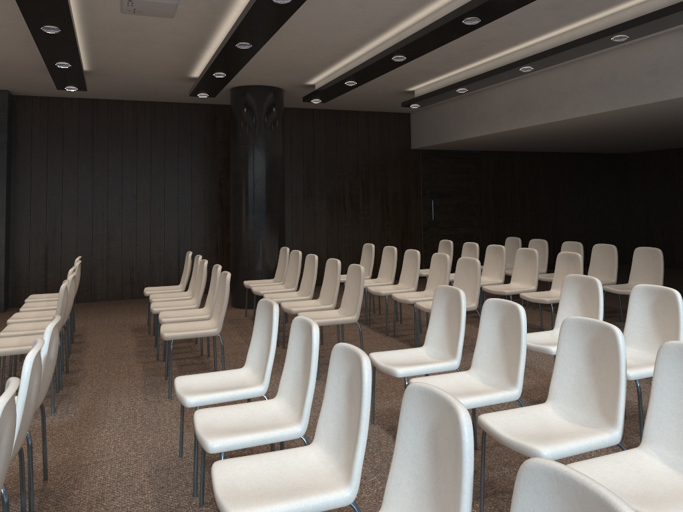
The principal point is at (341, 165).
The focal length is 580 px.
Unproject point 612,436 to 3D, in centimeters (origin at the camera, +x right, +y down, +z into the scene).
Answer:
(113, 113, 244)

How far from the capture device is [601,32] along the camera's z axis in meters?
5.34

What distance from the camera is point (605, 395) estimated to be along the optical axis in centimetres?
259

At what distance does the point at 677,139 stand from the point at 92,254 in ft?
32.3

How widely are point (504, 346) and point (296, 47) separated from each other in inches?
161

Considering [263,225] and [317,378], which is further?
[263,225]

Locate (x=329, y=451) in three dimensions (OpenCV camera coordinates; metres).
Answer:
(-0.05, 1.11, 2.28)

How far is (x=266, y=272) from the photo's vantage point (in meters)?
8.20

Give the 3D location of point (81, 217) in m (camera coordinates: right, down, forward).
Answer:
(-4.01, 0.79, 8.99)

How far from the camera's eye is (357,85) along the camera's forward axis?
729 centimetres

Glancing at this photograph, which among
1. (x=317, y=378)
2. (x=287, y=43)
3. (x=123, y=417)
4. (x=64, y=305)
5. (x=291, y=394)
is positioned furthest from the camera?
(x=287, y=43)

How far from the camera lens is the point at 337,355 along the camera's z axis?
7.75 ft

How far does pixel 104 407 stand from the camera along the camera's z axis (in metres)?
4.25

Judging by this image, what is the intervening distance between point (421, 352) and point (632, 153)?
36.1ft

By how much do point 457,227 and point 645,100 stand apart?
5.61 meters

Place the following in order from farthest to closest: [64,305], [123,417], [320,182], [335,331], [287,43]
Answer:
[320,182] → [335,331] → [287,43] → [64,305] → [123,417]

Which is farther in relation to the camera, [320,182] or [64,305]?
[320,182]

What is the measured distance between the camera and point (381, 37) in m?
6.01

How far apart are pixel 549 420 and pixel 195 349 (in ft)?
13.5

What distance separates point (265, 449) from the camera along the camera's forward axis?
3.48 meters

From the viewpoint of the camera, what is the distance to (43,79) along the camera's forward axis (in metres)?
7.75

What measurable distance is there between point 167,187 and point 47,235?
6.16ft

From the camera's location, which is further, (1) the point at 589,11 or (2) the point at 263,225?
(2) the point at 263,225
